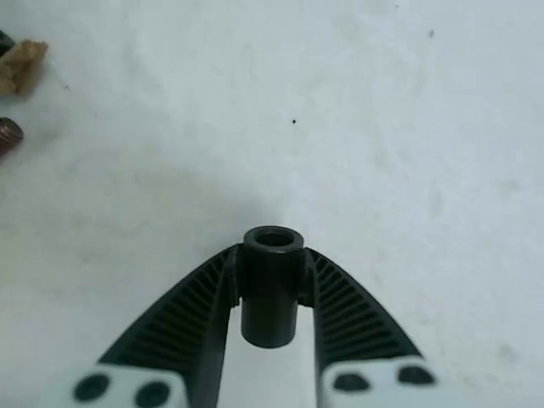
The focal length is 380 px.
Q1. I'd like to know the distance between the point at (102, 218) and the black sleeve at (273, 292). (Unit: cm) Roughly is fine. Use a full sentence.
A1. The real-world distance between the point at (102, 218) and the black sleeve at (273, 292) is approximately 7 centimetres.

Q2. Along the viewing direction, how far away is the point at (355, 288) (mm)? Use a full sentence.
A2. The range from the camera to the point at (355, 288) is 107 millimetres.

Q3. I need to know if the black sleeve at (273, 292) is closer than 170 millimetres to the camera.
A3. Yep

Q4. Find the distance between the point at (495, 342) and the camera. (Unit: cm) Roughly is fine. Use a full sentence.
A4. The point at (495, 342) sits 15 centimetres from the camera.

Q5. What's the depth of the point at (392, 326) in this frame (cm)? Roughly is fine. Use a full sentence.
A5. The camera is separated from the point at (392, 326) by 9 centimetres.

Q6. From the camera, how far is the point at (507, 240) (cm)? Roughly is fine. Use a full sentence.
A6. The point at (507, 240) lies at roughly 14 centimetres from the camera.

